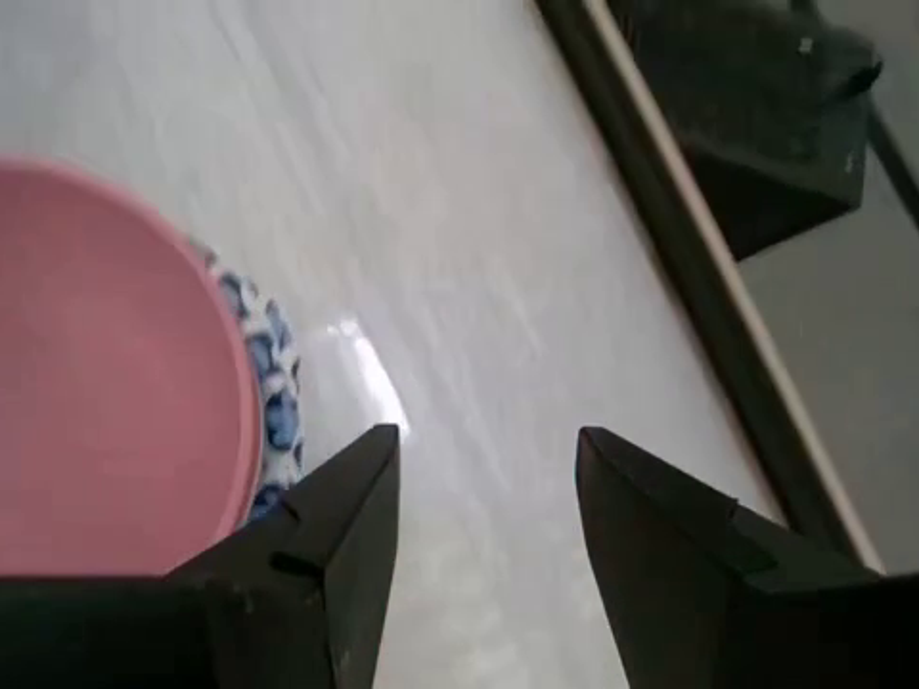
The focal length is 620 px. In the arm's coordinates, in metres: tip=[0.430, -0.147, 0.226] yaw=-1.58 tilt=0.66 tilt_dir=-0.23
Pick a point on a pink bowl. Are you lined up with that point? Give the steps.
Pink bowl: pixel (33, 423)
Where the gripper would land, going straight down: (374, 502)
Gap right in the picture ≈ -0.118 m
Gap up in the picture ≈ 0.019 m
Picture right, in the arm's axes = (cos(yaw), sin(yaw)) = (cos(-1.58), sin(-1.58)) = (-0.009, -1.000)
Picture up, in the arm's axes = (-sin(yaw), cos(yaw)) = (1.000, -0.009)
Move = gap right × picture right + gap up × picture up = -0.118 × (-0.009, -1.000) + 0.019 × (1.000, -0.009) = (0.020, 0.118) m
Goal = tip + move = (0.430, -0.147) + (0.020, 0.118) = (0.450, -0.029) m
Distance to move = √(0.020² + 0.118²) = 0.120 m
Lined up (within 0.02 m)? 0.120 ≥ 0.02, so no
